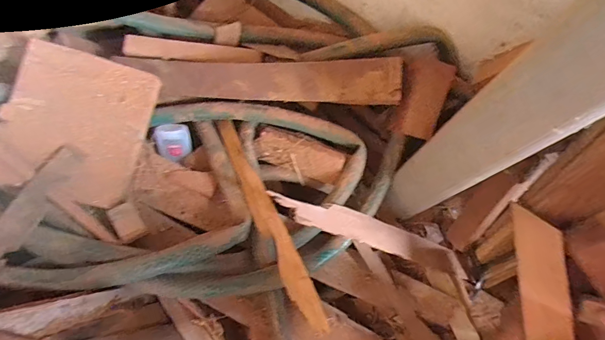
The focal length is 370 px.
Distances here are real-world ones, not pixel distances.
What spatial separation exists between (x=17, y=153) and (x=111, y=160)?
7.9cm

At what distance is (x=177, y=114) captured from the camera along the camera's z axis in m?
0.406

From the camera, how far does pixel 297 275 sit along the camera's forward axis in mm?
338

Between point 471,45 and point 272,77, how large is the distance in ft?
0.671

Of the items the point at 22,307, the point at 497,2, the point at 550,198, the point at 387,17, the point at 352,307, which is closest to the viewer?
the point at 22,307

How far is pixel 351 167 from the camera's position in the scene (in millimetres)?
389

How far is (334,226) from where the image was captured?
0.365 metres

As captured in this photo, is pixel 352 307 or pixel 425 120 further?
pixel 352 307

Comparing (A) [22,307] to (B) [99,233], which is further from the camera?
(B) [99,233]

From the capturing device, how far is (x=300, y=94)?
377 millimetres

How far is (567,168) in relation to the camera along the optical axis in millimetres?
345

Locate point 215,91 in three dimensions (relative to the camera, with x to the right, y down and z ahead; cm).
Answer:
(-9.1, -8.3, 39.3)

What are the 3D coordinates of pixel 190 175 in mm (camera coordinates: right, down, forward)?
(-121, 6, 402)

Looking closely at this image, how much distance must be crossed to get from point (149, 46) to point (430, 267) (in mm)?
408

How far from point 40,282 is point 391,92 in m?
0.365

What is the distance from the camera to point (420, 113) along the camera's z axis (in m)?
0.369

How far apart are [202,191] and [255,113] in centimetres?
10.2

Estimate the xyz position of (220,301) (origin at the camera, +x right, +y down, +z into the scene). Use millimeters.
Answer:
(-83, 134, 381)

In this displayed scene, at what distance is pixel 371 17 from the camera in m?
0.417

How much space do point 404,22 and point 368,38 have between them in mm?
51

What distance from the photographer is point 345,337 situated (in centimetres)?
41.3

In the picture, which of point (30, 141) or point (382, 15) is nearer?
point (30, 141)

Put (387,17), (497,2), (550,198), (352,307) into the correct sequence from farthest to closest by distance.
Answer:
(352,307)
(387,17)
(550,198)
(497,2)
